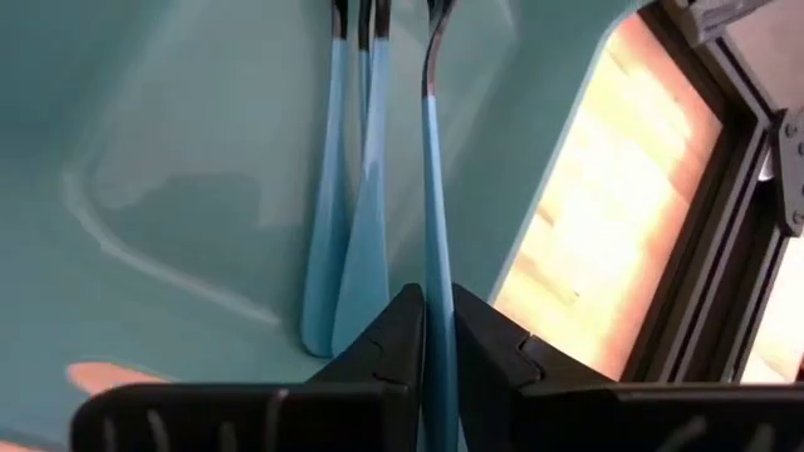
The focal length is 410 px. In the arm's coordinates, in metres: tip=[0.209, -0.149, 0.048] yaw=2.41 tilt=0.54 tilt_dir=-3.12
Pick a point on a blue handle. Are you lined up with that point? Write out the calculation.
Blue handle: at (436, 295)
Spot straight below the gripper: (378, 277)
Gap right in the image ≈ -0.010 m (as if seen from straight overhead; perspective puts the point's pixel right of the landing spot)
Gap up in the image ≈ 0.003 m
Image right, in the arm's axes = (cos(yaw), sin(yaw)) = (cos(2.41), sin(2.41)) = (-0.744, 0.668)
Image up, in the arm's axes = (-sin(yaw), cos(yaw)) = (-0.668, -0.744)
Move = gap right · image right + gap up · image up = -0.010 · (-0.744, 0.668) + 0.003 · (-0.668, -0.744) = (0.005, -0.009) m
Goal = tip + move = (0.209, -0.149) + (0.005, -0.009) = (0.214, -0.158) m
Distance to move = √(0.005² + (-0.009)²) = 0.010 m
Lined up (within 0.02 m)? 0.010 < 0.02, so yes
